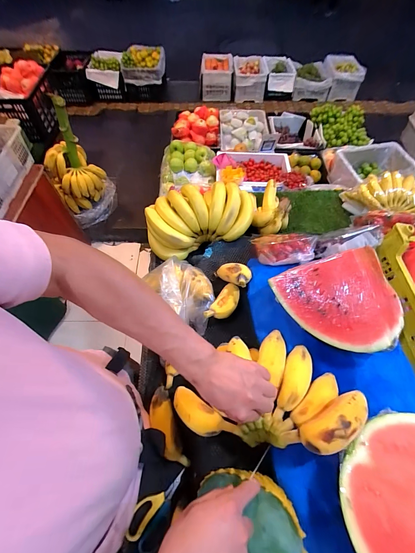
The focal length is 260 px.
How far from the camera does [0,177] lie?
3.785ft

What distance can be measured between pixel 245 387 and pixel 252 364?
0.033m

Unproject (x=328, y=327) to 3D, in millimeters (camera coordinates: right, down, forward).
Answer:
(194, 82, 421)

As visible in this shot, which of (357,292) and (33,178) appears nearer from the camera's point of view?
(357,292)

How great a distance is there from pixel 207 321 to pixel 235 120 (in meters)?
1.969

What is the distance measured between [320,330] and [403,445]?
0.564 ft

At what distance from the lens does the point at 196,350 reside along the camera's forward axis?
0.369 metres

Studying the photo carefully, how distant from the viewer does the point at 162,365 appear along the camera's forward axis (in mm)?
613

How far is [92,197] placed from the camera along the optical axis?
5.945 ft

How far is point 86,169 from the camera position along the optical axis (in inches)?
67.78

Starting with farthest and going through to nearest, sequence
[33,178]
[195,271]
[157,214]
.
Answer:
[33,178], [157,214], [195,271]

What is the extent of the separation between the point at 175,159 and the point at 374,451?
168.9 cm

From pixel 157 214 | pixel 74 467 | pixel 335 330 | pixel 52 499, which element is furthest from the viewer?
pixel 157 214

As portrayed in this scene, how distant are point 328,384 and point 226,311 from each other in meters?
0.223

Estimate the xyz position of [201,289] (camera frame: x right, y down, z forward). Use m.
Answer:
(-0.014, 0.029, 0.579)

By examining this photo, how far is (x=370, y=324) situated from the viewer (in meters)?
0.405

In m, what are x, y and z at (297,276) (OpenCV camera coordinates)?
(0.147, 0.000, 0.431)

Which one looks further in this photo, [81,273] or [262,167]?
[262,167]

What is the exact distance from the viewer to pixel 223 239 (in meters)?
0.703

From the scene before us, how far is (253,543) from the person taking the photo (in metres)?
0.329

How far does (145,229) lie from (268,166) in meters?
0.926

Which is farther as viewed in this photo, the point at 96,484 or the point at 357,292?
the point at 357,292

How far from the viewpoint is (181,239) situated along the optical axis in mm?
670
